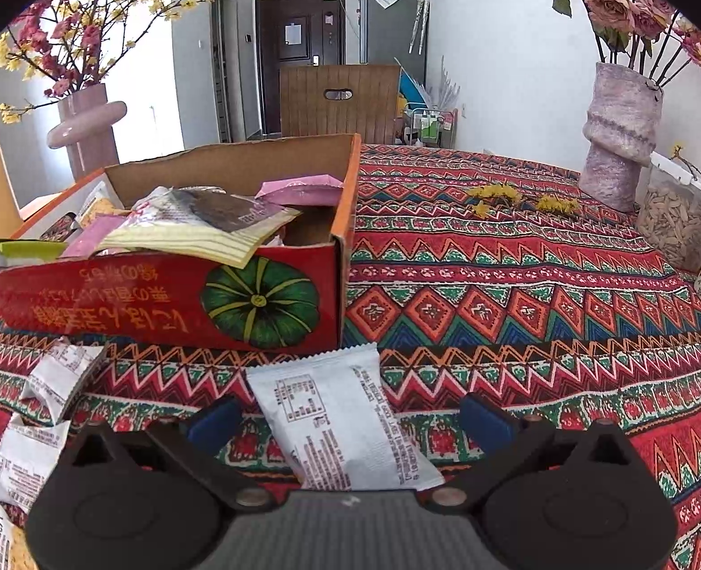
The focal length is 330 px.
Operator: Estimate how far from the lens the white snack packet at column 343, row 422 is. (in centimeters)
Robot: 11.9 centimeters.
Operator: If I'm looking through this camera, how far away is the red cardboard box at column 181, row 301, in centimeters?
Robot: 15.2 centimeters.
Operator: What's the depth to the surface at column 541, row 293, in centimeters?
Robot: 21.9 centimeters.
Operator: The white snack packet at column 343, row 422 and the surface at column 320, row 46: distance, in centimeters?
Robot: 483.4 centimeters.
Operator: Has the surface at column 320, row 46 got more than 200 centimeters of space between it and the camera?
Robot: Yes.
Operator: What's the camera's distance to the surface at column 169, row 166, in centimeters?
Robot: 32.8 centimeters.
